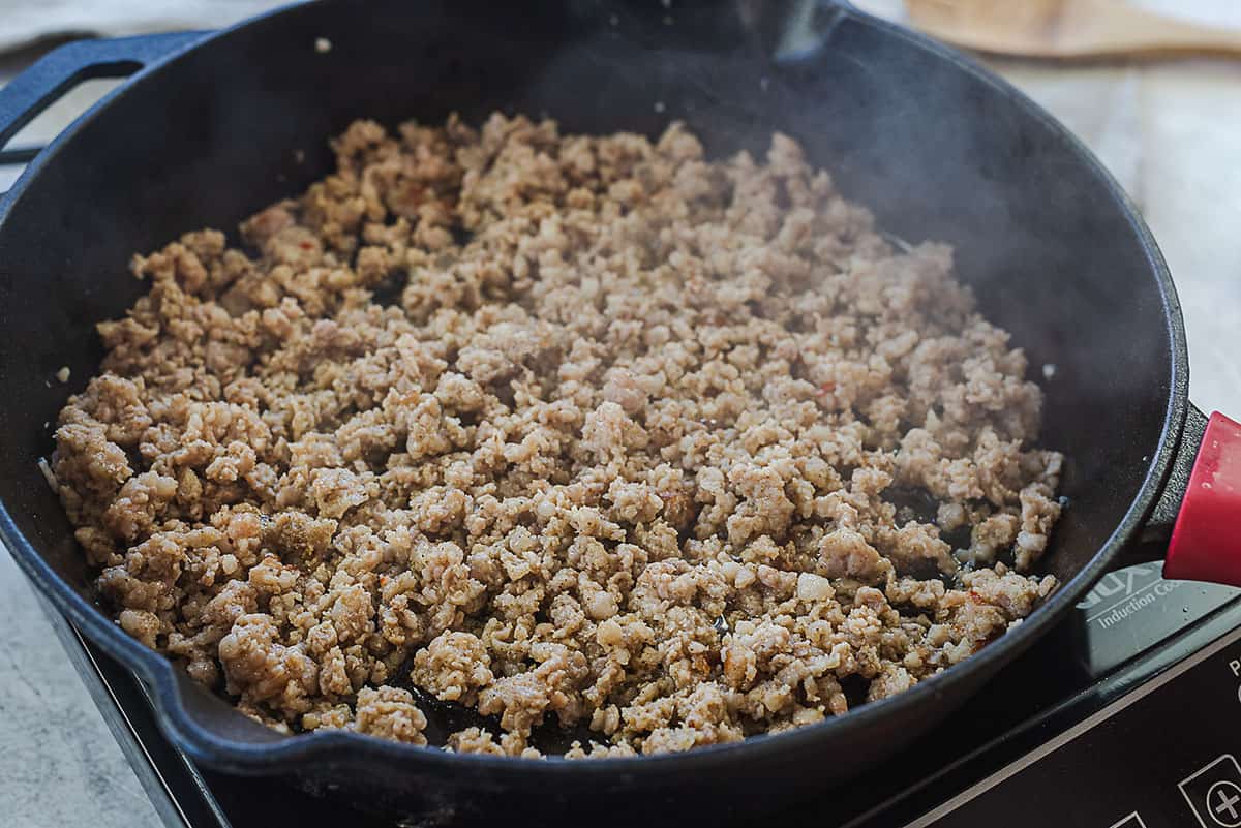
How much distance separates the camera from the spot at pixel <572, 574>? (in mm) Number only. 414
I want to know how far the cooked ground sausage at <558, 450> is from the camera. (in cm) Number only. 43.9
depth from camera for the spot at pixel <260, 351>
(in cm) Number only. 46.8
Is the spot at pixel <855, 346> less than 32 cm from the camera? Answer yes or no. No.
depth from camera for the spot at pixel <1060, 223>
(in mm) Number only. 458
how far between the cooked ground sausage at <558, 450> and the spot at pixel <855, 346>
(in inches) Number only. 3.5
